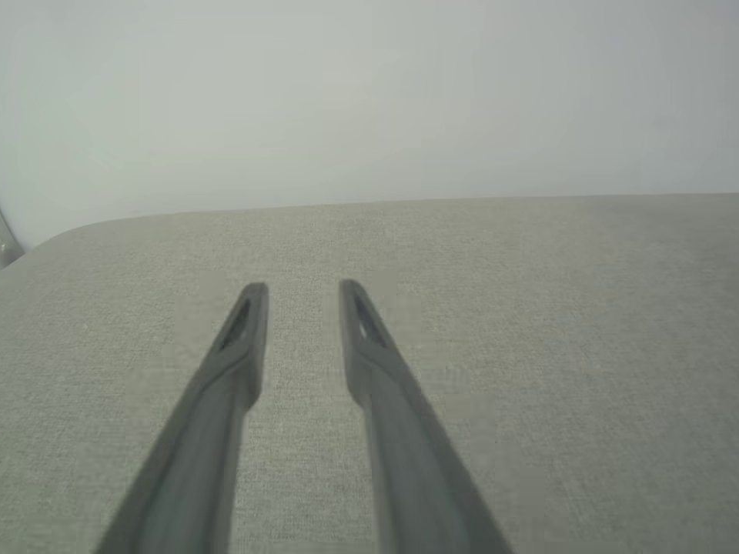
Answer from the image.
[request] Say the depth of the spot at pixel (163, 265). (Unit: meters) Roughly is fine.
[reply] 0.36 m
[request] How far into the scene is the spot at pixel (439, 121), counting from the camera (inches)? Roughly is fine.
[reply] 24 in
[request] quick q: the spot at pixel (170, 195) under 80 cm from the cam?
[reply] yes
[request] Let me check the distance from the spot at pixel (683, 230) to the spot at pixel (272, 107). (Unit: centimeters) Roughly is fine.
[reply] 55 cm
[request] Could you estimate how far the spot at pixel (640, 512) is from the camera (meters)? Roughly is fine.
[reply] 0.19 m
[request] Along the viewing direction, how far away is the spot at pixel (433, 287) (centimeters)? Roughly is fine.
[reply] 32 cm
